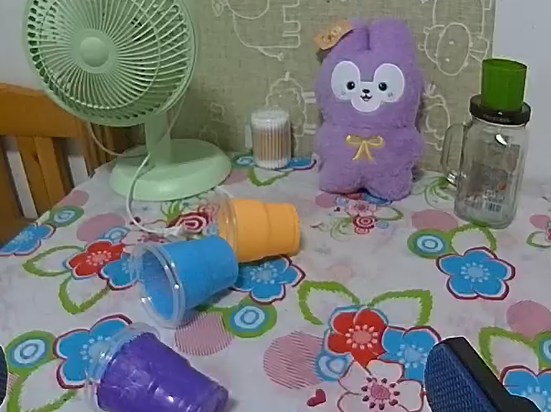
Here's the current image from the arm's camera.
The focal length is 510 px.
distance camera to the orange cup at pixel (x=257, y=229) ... 49.4cm.
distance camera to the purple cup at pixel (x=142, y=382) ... 31.9cm.
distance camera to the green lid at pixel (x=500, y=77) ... 46.7cm.
